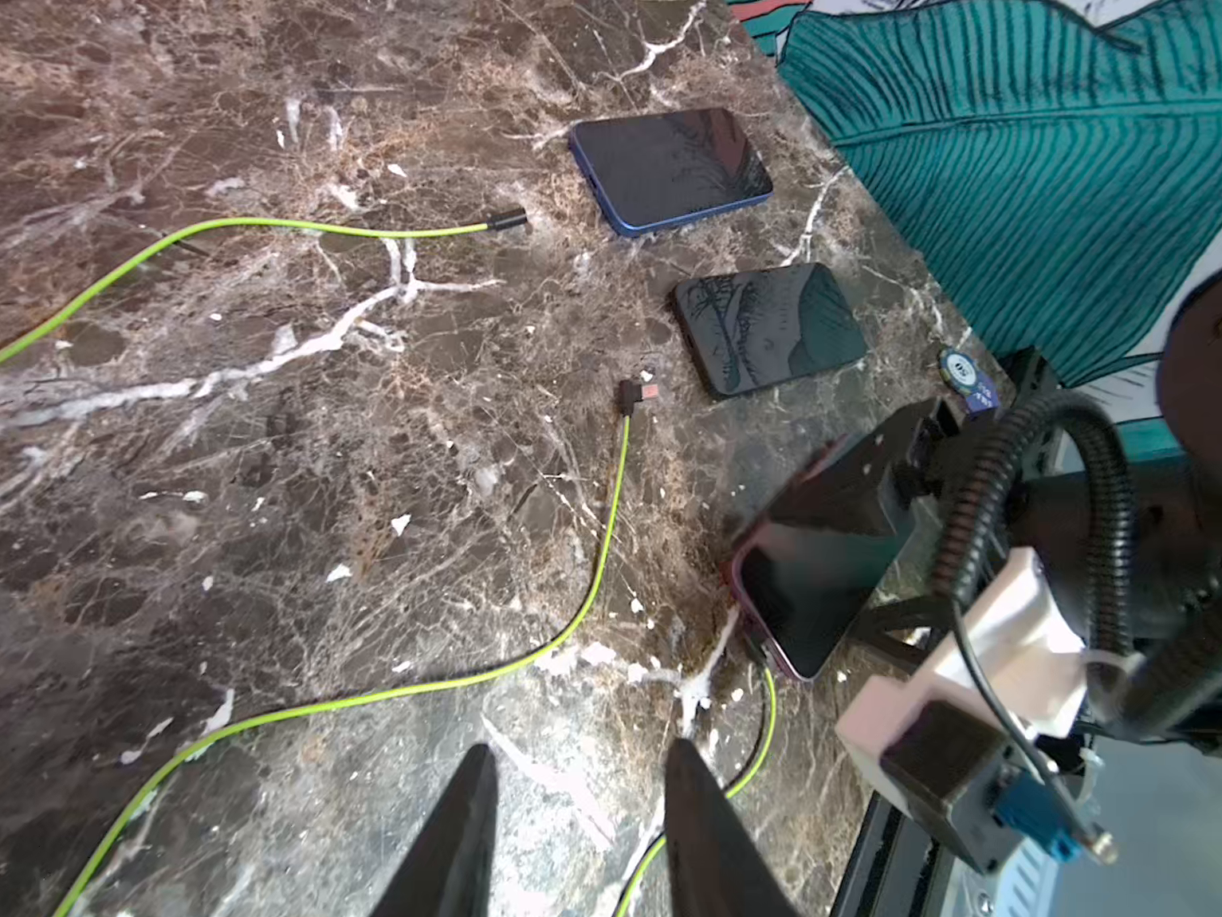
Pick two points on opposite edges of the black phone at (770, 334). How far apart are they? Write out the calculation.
Real span ~ 7.3 cm
Opposite edges: (753, 270), (784, 382)
Apparent span = sqrt((784 - 753)**2 + (382 - 270)**2) = 116 px
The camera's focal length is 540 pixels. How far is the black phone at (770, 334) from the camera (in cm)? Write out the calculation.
Depth = focal length * real span / apparent span = 540 * 7.3 / 116 = 34.0 cm
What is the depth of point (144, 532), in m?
0.179
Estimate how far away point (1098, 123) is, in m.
0.401
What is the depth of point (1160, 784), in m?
0.385
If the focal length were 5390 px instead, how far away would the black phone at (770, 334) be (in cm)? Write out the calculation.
Depth = focal length * real span / apparent span = 5390 * 7.3 / 116 = 339.2 cm
